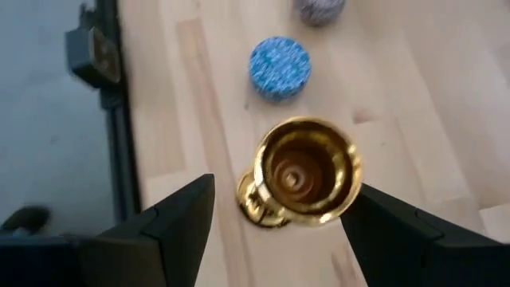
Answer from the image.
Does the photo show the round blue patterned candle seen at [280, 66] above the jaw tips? yes
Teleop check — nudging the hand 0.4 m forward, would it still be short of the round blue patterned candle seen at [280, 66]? no
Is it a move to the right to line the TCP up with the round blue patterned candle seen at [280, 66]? yes
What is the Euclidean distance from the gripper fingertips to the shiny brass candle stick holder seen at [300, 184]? ~0.6 in
